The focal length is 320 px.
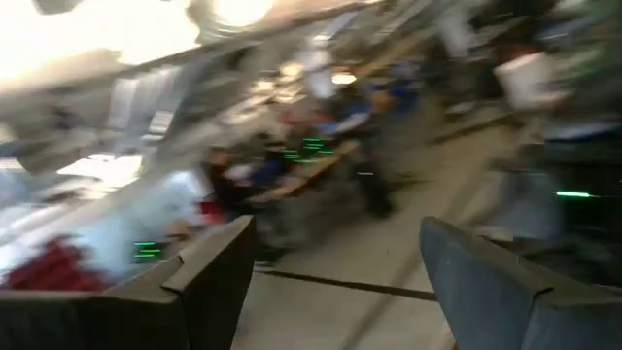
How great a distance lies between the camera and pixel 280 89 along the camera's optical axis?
4.418 m

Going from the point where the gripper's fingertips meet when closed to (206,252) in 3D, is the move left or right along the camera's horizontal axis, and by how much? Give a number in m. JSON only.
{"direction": "left", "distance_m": 0.035}

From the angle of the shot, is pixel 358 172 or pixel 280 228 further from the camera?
pixel 280 228

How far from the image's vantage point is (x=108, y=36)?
2.567m

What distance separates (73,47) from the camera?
8.217 feet

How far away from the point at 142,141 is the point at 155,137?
0.168 m

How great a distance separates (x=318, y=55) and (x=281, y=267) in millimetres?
3012

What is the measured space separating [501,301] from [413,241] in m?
2.940

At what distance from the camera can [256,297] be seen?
360.8 centimetres

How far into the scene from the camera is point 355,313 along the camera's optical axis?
2.325 meters

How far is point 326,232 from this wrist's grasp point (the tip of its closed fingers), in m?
4.137

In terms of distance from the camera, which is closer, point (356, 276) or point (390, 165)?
point (356, 276)

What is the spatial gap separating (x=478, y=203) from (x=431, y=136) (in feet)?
8.062

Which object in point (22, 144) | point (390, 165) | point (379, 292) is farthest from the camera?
point (390, 165)

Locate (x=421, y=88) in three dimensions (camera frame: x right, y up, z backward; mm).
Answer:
(1720, 1412, -4993)

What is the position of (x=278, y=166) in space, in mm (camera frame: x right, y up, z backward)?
(-459, 146, -4179)

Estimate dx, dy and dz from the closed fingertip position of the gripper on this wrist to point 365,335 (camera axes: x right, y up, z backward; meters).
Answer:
(0.334, -1.013, -1.936)

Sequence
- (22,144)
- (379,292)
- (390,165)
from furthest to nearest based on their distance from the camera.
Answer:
1. (390,165)
2. (22,144)
3. (379,292)

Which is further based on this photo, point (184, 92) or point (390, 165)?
point (390, 165)

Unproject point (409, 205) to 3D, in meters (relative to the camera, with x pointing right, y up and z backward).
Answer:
(1.101, -0.318, -3.593)

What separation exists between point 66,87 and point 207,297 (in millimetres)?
3113

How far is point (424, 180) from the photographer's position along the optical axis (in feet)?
13.238

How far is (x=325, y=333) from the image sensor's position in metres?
2.303

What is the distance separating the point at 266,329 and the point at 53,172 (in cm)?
311.8

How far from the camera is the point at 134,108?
3.967 m

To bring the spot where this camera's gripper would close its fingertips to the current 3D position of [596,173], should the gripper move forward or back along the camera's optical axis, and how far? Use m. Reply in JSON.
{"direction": "forward", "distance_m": 0.170}

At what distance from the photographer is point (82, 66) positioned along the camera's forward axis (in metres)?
2.609
